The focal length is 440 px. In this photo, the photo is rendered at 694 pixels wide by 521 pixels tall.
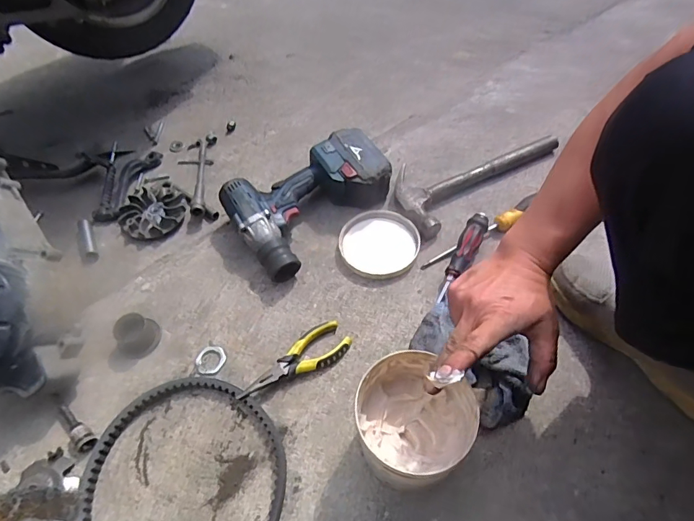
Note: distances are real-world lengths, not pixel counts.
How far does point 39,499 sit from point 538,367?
527 mm

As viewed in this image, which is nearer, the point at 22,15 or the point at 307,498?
the point at 307,498

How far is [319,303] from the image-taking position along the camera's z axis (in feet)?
2.083

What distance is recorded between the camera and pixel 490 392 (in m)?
0.548

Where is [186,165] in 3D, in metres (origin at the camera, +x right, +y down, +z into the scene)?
(-0.290, -0.172, 0.801)

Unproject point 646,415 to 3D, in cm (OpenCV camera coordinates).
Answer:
(35.2, 18.2, 51.9)

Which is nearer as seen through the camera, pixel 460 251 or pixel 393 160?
pixel 460 251

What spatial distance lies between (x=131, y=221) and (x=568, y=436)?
689 millimetres

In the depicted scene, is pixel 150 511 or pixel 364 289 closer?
pixel 150 511

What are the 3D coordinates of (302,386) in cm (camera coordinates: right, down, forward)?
(-5.8, 16.2, 56.9)

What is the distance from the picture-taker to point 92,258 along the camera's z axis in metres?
0.686

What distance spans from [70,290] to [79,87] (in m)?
0.600

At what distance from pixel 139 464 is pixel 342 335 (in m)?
0.288

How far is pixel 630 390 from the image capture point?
536 mm

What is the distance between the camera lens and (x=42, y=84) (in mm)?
923

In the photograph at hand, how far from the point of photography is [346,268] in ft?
2.179

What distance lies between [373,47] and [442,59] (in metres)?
0.164

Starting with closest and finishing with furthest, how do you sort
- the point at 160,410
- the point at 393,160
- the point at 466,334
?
1. the point at 466,334
2. the point at 160,410
3. the point at 393,160

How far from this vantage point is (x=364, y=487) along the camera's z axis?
495 mm

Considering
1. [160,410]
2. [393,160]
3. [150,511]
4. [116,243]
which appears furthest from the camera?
[393,160]

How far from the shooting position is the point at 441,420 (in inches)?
18.89

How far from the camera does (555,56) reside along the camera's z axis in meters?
0.943

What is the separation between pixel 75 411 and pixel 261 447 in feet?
0.813
